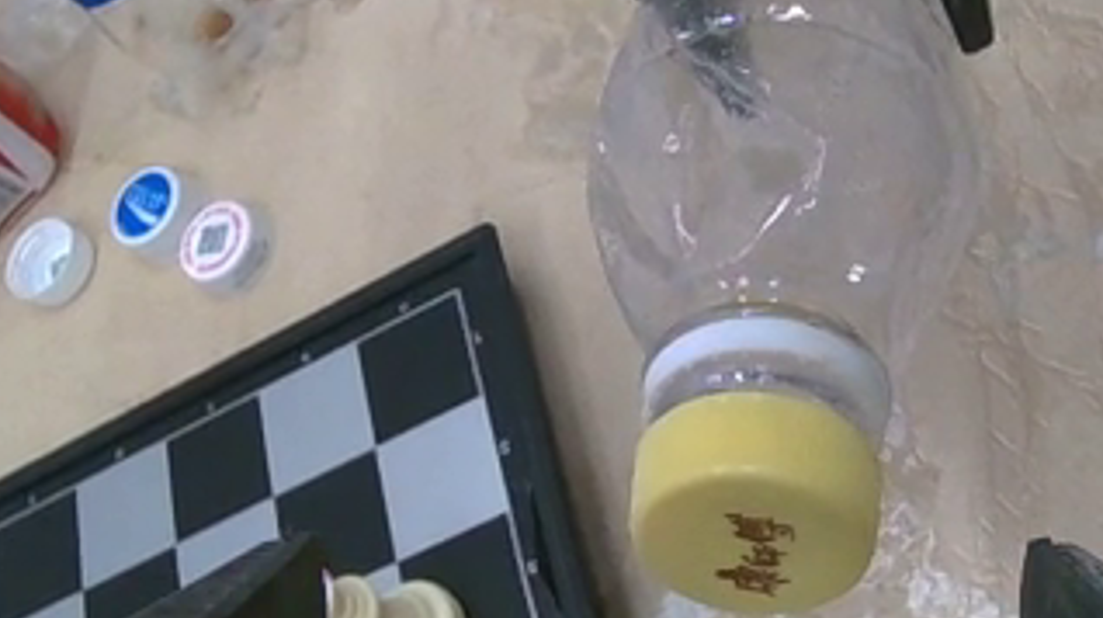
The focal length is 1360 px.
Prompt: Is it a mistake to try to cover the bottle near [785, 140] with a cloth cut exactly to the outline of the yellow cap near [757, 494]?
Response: yes

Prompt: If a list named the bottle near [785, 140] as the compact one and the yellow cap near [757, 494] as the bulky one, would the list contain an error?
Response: yes

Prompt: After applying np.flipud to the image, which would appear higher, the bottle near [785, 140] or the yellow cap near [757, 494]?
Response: the yellow cap

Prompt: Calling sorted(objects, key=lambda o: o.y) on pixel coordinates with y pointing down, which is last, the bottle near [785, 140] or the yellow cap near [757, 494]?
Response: the yellow cap

